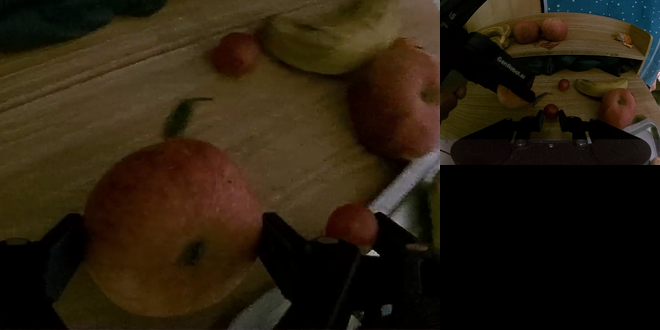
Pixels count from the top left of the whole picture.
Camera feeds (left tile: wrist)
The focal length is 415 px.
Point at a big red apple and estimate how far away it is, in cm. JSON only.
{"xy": [172, 227], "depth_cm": 12.3}
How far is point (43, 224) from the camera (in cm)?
18.3
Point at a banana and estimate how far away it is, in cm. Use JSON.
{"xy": [333, 40], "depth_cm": 23.2}
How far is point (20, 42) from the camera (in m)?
0.200
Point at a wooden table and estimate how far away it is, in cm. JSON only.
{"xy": [1, 160], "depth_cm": 18.8}
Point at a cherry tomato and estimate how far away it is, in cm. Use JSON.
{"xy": [235, 54], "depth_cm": 22.4}
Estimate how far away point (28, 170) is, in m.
0.190
